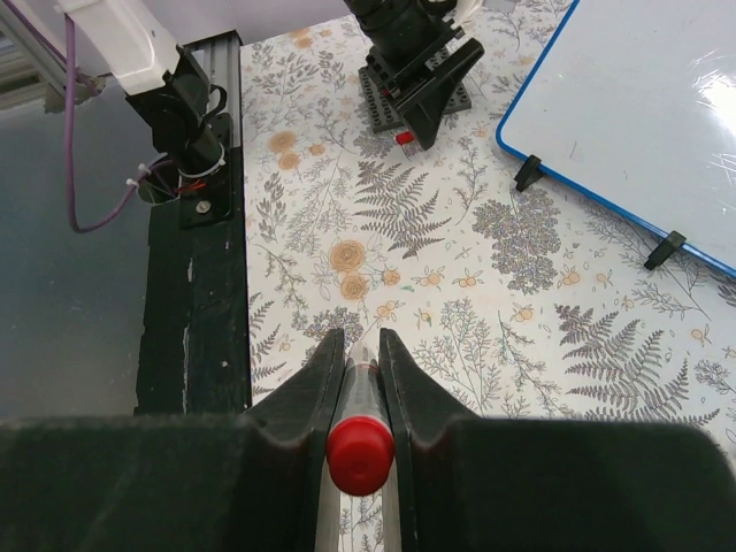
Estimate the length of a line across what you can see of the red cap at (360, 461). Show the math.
Physical size ≈ 1.2 cm
Edges: (360, 416), (360, 495)
Size in the image = 495 - 416 = 79 px
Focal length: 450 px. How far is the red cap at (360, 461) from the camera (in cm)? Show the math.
Distance = focal length · physical size / size in the image = 450 · 1.2 / 79 = 6.8 cm
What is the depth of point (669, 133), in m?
0.403
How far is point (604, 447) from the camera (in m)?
0.033
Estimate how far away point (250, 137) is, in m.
0.621
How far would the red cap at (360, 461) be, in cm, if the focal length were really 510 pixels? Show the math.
Distance = focal length · physical size / size in the image = 510 · 1.2 / 79 = 7.7 cm
